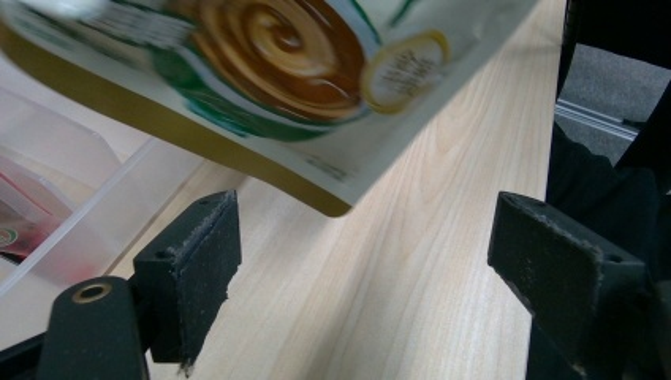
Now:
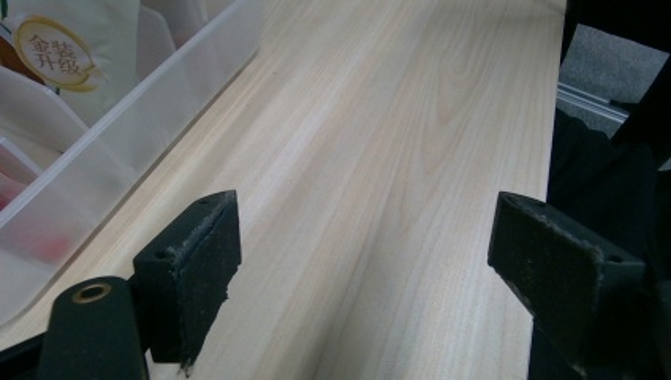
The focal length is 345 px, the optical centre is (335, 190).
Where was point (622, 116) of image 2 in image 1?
[634, 135]
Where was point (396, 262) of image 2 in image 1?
[395, 287]
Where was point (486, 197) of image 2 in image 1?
[483, 225]
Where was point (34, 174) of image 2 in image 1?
[69, 211]
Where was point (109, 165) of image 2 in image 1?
[133, 199]
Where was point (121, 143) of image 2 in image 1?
[143, 179]
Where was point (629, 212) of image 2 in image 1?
[630, 238]
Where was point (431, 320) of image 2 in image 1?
[428, 345]
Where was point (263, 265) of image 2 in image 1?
[270, 290]
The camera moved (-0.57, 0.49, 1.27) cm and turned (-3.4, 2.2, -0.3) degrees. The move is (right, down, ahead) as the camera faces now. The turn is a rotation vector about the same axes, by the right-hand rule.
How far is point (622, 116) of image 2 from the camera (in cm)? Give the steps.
Same point in image 1: (634, 135)
Lens distortion: small
Without the rotation = (634, 135) rotated by (3.4, -2.2, 0.3) degrees = (615, 117)
Parallax in x = 615 - 622 = -7 px, too small to triangulate
Depth ~ 115.3 cm
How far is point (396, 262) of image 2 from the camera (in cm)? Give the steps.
Same point in image 1: (395, 287)
Lens distortion: small
Without the rotation = (395, 287) rotated by (3.4, -2.2, 0.3) degrees = (380, 265)
Parallax in x = 380 - 396 = -16 px
Pixels from centre = 380 - 335 = 45 px
Depth = (focal length * move right - pixels from centre * move ahead) / parallax = (345 * (-0.57) - 45 * 1.27) / (-16) = (-196.65 - 57.15) / (-16) = -253.8 / (-16) = 15.9 cm
